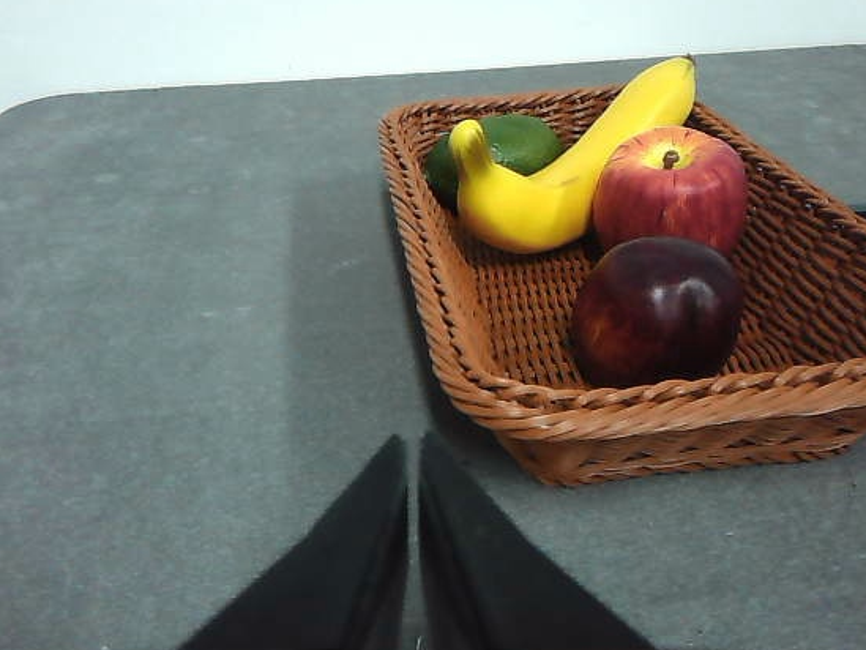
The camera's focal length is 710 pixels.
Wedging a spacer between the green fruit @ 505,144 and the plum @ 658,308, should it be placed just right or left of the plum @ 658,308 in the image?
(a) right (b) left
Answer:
(b) left
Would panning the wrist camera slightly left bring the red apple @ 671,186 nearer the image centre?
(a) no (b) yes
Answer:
(a) no
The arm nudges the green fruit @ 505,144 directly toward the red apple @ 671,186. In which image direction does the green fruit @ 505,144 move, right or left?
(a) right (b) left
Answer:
(a) right
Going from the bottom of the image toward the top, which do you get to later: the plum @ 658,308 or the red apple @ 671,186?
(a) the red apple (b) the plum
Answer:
(a) the red apple
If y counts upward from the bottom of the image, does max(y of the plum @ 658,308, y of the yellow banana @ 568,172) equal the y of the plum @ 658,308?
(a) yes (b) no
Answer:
(b) no
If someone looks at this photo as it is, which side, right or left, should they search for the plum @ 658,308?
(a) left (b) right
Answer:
(b) right
